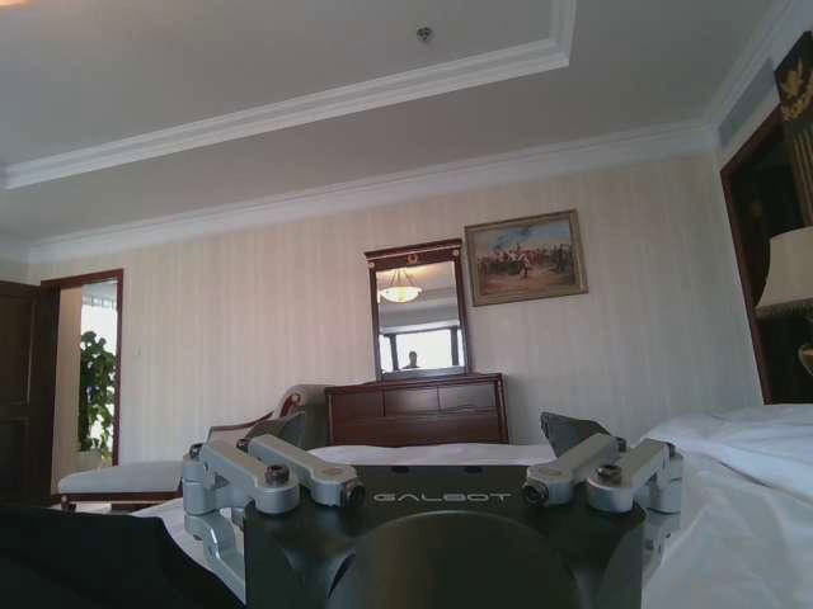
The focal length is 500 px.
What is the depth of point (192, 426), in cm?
388.6
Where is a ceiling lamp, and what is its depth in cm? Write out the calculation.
Location: (402, 291)
Opposite edges: (389, 300), (410, 278)
Apparent size = √((410 - 389)² + (300 - 278)²) = 30 px
Physical size ≈ 22.1 cm
Depth = focal length · physical size / apparent size = 500 · 22.1 / 30 = 368.3 cm
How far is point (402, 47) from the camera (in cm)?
256.4
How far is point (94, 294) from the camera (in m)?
4.488
